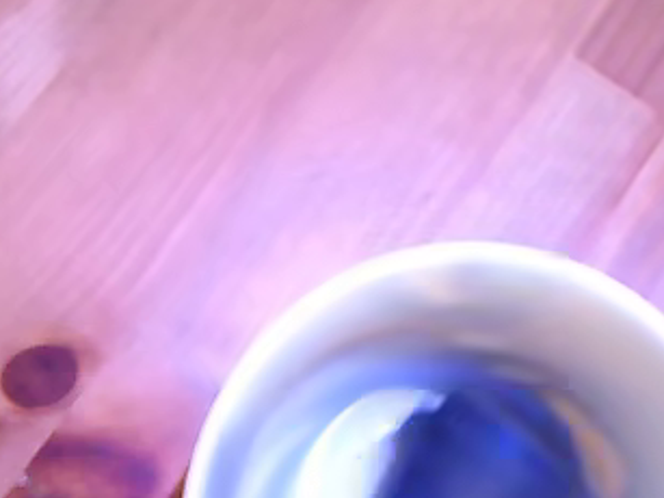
distance from camera to point <522, 113>? No need to be exact.
=> Somewhere near 9 inches.
Tell me how far it is between point <518, 328> and point <247, 29>. No need to be exact.
=> ~4 inches
Looking at this photo, what's the depth of point <130, 24>? No need to be exact.
=> Estimated at 9 inches.
I'd like the distance from the camera to point <494, 460>. No need to be exact.
=> Roughly 7 inches from the viewpoint.
Camera distance of point <156, 221>? No need to be exact.
=> 9 inches, roughly.
